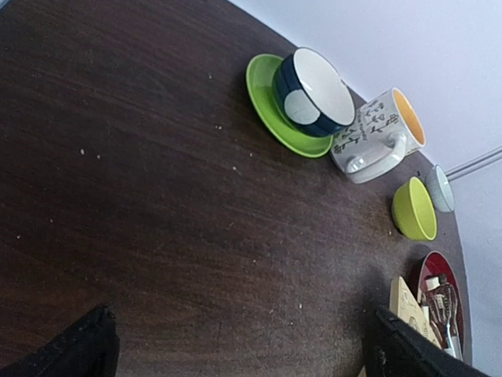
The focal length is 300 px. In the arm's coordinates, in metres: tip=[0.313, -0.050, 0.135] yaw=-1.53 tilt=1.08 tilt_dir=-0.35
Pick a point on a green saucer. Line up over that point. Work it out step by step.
Green saucer: at (262, 65)
Where the gripper would land: (134, 322)
Error right in the picture ≈ 0.106 m
Error up in the picture ≈ 0.299 m
Picture right, in the arm's axes = (cos(yaw), sin(yaw)) = (cos(-1.53), sin(-1.53)) = (0.041, -0.999)
Picture up, in the arm's axes = (-sin(yaw), cos(yaw)) = (0.999, 0.041)
Move = error right × picture right + error up × picture up = 0.106 × (0.041, -0.999) + 0.299 × (0.999, 0.041) = (0.303, -0.094) m
New position = tip + move = (0.313, -0.050) + (0.303, -0.094) = (0.616, -0.144) m
Length of the move = √(0.303² + (-0.094)²) = 0.317 m
Lined up before moving (within 0.02 m)? 0.317 ≥ 0.02, so no
